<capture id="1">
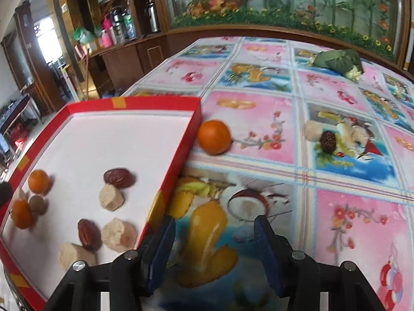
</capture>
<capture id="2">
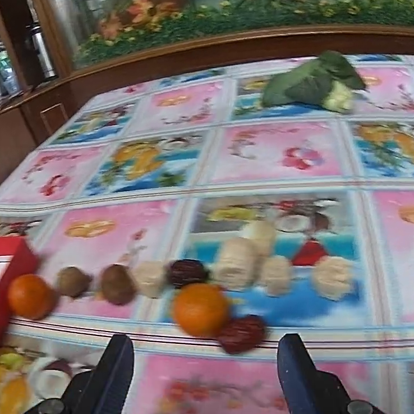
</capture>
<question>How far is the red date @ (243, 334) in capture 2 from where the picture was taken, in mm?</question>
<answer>176 mm from the camera.</answer>
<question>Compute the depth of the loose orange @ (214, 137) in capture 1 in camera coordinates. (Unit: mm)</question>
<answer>Its depth is about 160 mm.</answer>
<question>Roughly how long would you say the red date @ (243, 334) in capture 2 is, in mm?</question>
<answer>Around 27 mm, longest side.</answer>
